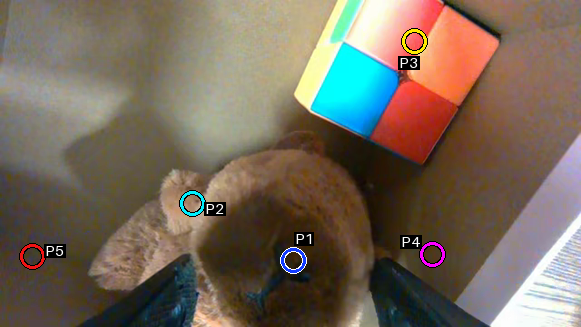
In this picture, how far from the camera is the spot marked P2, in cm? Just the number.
13.8
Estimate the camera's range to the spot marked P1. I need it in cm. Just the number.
8.0
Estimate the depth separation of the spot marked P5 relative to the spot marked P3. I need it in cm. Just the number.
6.8
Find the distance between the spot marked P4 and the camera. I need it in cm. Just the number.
9.3
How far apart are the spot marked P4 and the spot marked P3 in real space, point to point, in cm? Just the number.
6.9
